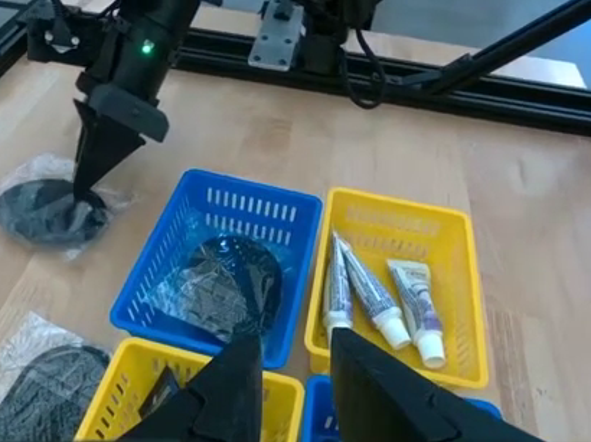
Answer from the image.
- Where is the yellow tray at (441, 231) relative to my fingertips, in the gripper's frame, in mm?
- You'd move 142 millimeters to the right, 48 millimeters down and 263 millimeters forward.
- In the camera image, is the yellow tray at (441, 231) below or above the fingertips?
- In the camera image, the yellow tray at (441, 231) is above the fingertips.
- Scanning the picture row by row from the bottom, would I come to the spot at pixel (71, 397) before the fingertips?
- Yes.
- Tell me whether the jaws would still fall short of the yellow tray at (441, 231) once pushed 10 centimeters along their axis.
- yes
